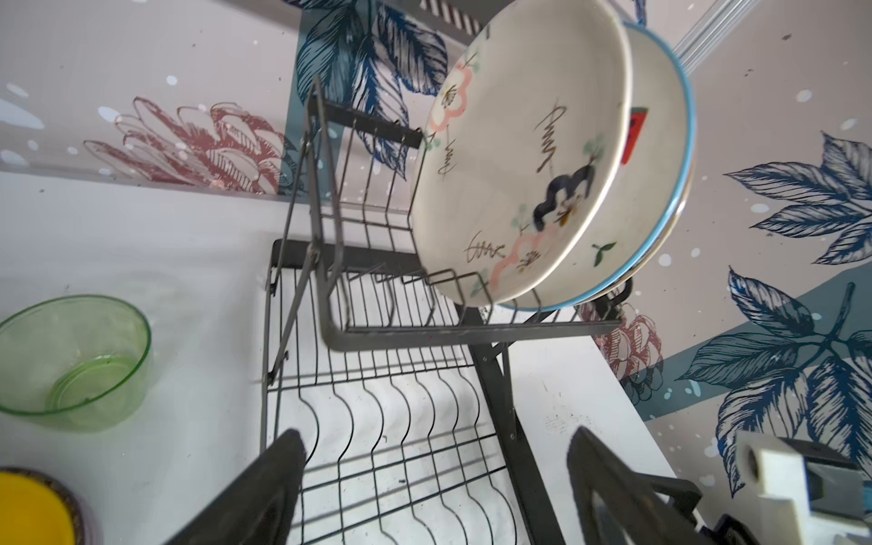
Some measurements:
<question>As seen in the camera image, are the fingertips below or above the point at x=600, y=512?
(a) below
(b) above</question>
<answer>b</answer>
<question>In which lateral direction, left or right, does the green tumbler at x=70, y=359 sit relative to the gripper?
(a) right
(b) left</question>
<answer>b</answer>
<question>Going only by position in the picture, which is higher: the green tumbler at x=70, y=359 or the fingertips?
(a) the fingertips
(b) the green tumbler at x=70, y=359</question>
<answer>b</answer>
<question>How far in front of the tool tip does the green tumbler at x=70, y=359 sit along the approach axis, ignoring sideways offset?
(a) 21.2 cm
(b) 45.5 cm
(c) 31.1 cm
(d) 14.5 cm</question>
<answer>d</answer>
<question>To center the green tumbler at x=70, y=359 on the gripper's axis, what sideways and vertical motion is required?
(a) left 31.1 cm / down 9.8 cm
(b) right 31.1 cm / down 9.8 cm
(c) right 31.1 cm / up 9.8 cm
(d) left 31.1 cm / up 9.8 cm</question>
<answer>a</answer>
